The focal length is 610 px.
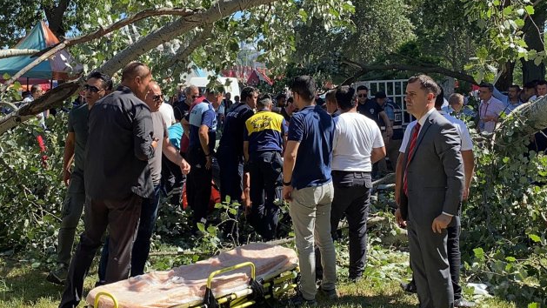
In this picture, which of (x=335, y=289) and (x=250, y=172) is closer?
(x=335, y=289)

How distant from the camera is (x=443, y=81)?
67.0ft

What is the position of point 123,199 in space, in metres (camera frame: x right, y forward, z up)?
(-1.10, 4.53, -0.33)

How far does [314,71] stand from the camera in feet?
53.4

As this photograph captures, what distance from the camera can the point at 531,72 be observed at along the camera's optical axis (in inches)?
700

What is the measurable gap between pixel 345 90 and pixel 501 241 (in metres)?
2.22

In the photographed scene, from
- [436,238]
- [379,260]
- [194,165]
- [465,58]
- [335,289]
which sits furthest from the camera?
[465,58]

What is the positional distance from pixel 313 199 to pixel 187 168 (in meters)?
1.20

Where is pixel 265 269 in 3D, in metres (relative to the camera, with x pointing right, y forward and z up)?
(-0.06, 4.99, -0.93)

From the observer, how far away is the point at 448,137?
399 cm

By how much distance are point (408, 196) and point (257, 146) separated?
115 inches

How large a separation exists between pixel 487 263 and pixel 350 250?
129cm

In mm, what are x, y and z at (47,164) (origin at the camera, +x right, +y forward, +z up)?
(-2643, 7190, -113)

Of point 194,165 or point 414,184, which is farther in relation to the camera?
point 194,165

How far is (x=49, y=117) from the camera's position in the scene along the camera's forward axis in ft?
23.9

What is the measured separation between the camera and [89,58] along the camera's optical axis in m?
5.87

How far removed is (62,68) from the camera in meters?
13.4

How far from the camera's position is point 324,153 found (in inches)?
199

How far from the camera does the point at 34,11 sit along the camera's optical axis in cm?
2215

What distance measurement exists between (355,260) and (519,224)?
73.3 inches

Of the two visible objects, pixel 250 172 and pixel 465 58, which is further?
pixel 465 58

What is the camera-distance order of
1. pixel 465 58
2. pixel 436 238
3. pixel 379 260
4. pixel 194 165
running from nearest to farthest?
pixel 436 238 → pixel 379 260 → pixel 194 165 → pixel 465 58

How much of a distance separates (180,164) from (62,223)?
1223mm
